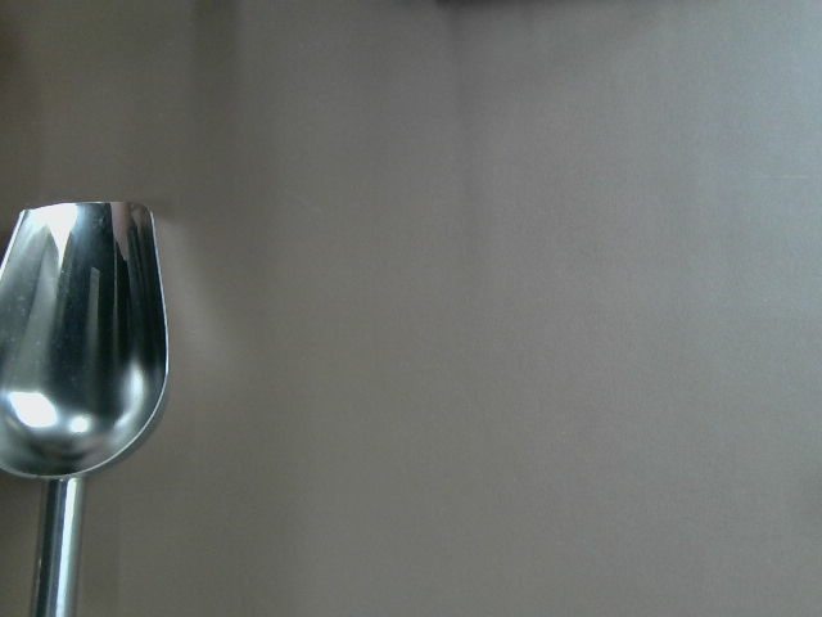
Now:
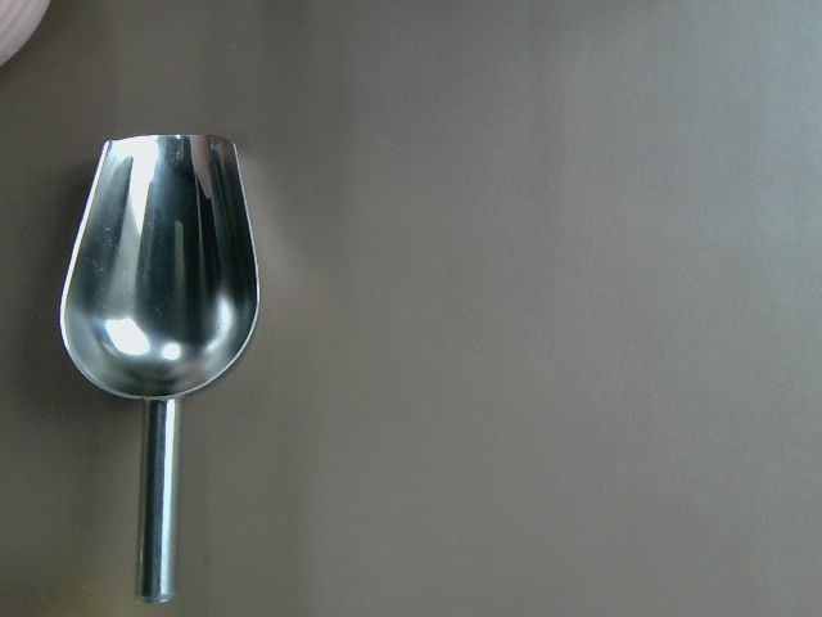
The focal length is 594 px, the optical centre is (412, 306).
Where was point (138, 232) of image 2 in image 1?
[53, 300]
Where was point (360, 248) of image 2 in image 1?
[284, 315]
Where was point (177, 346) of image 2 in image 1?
[86, 419]
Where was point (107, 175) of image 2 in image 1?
[22, 244]
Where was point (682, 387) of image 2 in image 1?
[618, 458]
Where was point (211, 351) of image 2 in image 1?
[120, 424]
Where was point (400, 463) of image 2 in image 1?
[322, 541]
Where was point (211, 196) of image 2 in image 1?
[128, 262]
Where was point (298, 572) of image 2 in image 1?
out of view
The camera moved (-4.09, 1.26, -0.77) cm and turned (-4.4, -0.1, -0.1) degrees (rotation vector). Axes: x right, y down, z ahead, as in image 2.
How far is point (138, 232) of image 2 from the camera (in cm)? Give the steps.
Match in image 1: (53, 300)
Lens distortion: small
Without the rotation = (53, 300) rotated by (4.4, 0.1, 0.1) degrees = (53, 254)
Shift in x = 53 - 138 = -85 px
Pixels from centre = 53 - 412 = -359 px
Depth = (focal length · move right - pixels from centre · move ahead) / shift = (594 · (-4.09) - (-359) · (-0.77)) / (-85) = (-2429.46 - 276.43) / (-85) = -2705.89 / (-85) = 31.8 cm
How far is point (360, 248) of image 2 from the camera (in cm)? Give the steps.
Match in image 1: (284, 315)
Lens distortion: small
Without the rotation = (284, 315) rotated by (4.4, 0.1, 0.1) degrees = (285, 269)
Shift in x = 285 - 360 = -75 px
Pixels from centre = 285 - 412 = -127 px
Depth = (focal length · move right - pixels from centre · move ahead) / shift = (594 · (-4.09) - (-127) · (-0.77)) / (-75) = (-2429.46 - 97.79) / (-75) = -2527.25 / (-75) = 33.7 cm
